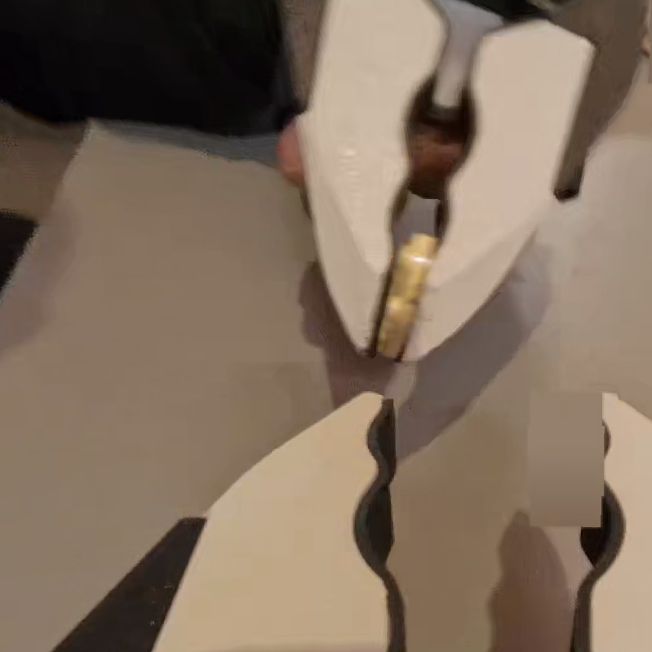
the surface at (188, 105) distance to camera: 35 centimetres
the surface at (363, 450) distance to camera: 11 centimetres
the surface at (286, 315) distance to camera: 27 centimetres
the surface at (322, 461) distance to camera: 11 centimetres
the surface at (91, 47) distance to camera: 34 centimetres
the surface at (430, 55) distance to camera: 17 centimetres
